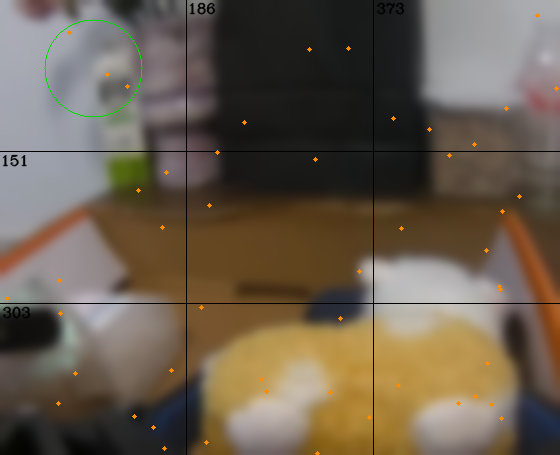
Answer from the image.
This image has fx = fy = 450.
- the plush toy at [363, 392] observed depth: 8.9 centimetres
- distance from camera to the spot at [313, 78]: 50.6 centimetres
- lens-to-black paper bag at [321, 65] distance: 49.6 centimetres
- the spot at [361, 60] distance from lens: 47.5 centimetres
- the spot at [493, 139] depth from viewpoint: 45.3 centimetres
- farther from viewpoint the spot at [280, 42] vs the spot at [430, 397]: the spot at [280, 42]
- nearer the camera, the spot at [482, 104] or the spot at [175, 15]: the spot at [482, 104]
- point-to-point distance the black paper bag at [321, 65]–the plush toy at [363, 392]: 46.4 centimetres
